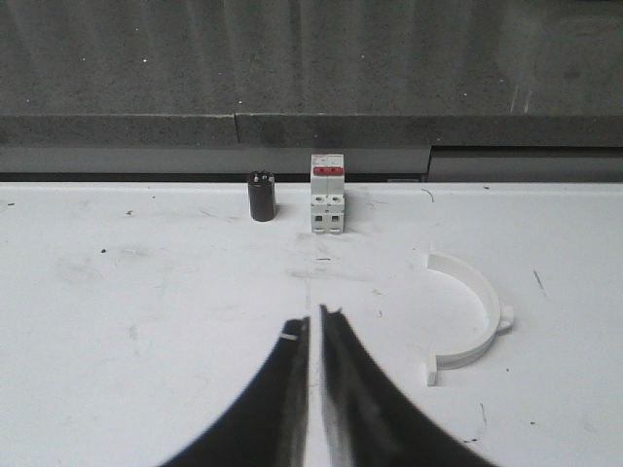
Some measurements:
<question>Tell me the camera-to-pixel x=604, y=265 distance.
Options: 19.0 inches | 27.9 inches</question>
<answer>19.0 inches</answer>
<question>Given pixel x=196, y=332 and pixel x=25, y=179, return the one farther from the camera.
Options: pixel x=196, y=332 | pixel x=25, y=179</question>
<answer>pixel x=25, y=179</answer>
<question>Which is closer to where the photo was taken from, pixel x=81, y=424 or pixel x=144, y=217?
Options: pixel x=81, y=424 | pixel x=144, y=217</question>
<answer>pixel x=81, y=424</answer>
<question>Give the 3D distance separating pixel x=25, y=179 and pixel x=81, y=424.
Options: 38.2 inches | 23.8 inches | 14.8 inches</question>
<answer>14.8 inches</answer>
